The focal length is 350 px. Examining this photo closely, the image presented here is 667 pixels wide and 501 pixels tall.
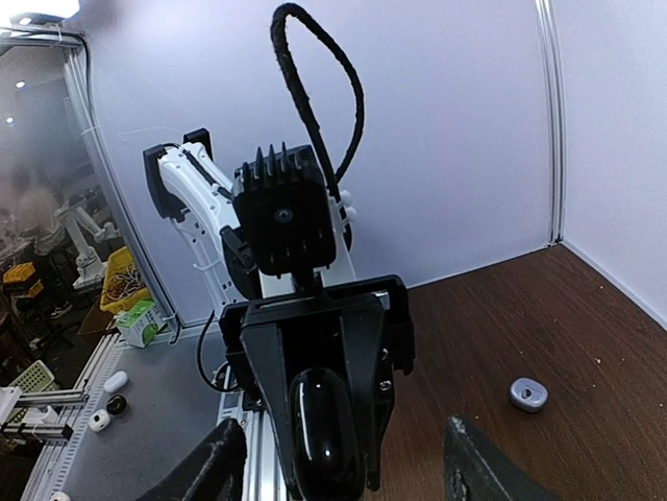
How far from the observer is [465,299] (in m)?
0.696

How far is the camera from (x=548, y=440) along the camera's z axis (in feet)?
1.241

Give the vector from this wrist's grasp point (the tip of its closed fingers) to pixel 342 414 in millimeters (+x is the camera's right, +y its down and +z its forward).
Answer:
(0, -2, 12)

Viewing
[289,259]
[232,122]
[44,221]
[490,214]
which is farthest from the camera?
[44,221]

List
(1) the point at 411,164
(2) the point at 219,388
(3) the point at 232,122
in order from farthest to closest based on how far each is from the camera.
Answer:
(1) the point at 411,164, (3) the point at 232,122, (2) the point at 219,388

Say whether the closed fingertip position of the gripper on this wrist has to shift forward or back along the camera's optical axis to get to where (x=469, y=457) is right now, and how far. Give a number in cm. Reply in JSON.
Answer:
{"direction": "back", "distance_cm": 2.1}

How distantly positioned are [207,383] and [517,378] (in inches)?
21.63

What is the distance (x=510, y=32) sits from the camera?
61.4 centimetres

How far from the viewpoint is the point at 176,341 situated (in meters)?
0.780

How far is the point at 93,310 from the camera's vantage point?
5.056 feet

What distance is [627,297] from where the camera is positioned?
1.781ft

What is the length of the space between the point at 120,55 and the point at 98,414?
728 millimetres

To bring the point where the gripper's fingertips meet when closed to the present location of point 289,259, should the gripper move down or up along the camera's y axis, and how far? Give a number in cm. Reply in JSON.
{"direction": "up", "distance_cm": 5.0}

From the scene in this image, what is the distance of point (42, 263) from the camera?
251.6 cm

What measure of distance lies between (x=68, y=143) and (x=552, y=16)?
114.9cm

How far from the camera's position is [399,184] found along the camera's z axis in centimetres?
73.8

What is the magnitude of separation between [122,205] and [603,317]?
100.6 centimetres

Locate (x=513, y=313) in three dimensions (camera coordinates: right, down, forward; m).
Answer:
(0.338, 0.126, 0.620)

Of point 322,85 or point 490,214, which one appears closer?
point 322,85

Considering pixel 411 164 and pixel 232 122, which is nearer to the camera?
pixel 232 122

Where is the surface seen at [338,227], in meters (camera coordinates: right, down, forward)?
(0.000, -0.011, 0.177)

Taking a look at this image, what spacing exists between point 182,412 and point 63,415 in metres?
0.366

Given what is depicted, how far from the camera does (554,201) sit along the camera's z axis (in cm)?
78.7

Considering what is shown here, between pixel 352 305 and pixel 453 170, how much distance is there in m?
0.653

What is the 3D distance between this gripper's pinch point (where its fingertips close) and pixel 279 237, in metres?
0.081

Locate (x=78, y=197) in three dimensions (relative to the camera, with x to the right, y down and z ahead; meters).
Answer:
(-0.937, -0.183, 1.030)

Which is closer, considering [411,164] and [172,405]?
[172,405]
